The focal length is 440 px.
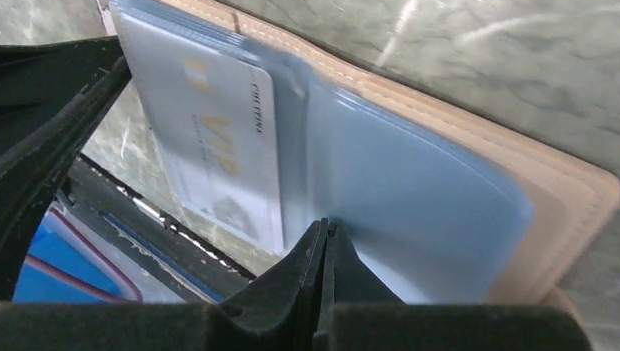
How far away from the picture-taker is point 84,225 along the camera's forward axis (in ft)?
1.458

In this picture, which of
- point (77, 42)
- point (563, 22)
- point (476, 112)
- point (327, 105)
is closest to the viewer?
point (563, 22)

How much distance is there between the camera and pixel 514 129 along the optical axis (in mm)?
89

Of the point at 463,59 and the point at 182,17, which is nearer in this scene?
the point at 463,59

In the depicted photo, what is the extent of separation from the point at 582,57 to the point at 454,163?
0.036m

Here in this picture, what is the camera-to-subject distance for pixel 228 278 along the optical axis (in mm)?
271

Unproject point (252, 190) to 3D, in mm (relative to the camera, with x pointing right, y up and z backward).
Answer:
(-21, -6, -162)

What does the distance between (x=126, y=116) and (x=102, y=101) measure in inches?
2.39

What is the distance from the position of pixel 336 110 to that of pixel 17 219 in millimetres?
107

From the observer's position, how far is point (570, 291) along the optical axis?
0.106m

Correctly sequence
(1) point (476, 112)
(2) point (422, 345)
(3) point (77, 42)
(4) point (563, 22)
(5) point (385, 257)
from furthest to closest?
(3) point (77, 42) → (5) point (385, 257) → (1) point (476, 112) → (4) point (563, 22) → (2) point (422, 345)

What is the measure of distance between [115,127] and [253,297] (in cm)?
18.8

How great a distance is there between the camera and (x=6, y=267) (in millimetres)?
143

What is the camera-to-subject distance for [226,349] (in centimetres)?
3.8

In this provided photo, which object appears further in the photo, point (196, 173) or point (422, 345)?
point (196, 173)

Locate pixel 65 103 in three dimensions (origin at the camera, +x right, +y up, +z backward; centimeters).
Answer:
(-8.2, 2.4, -15.2)

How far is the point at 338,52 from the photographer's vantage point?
0.108 m

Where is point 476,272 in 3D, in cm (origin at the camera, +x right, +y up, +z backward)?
(4.7, -2.7, -11.8)

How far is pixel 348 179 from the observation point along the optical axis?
0.127 m

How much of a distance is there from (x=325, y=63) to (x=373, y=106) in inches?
0.65

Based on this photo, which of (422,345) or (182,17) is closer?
(422,345)

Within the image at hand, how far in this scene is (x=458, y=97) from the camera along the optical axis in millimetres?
93

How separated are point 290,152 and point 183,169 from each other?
6.9 cm
